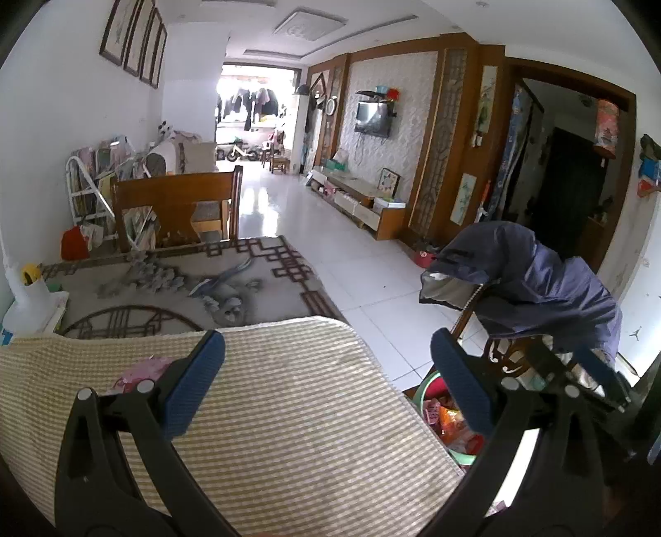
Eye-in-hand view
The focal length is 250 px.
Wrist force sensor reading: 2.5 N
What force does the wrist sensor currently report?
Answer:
2.5 N
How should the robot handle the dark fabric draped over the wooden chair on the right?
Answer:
It should grip a loose fold gently and lift slowly, so that the fabric does not snag or pull the chair over.
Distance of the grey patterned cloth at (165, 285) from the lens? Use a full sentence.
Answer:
The z-distance from the camera to the grey patterned cloth at (165, 285) is 0.49 metres.
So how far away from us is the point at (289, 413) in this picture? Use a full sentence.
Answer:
Looking through the camera, the point at (289, 413) is about 0.31 metres away.
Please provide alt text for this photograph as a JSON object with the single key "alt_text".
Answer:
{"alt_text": "A wide-angle view of a living space with a checked cloth in the foreground, wooden chairs, a wall-mounted television and a bright area at the far end."}
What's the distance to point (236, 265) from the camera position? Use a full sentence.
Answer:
Along the camera's viewing axis, point (236, 265) is 0.61 metres out.
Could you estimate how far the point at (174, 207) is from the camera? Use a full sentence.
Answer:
Relative to the camera, the point at (174, 207) sits at a depth of 0.64 metres.
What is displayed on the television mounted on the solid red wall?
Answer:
The wall behind the television is not solid red; it is a pale, patterned surface framed by brown wood.
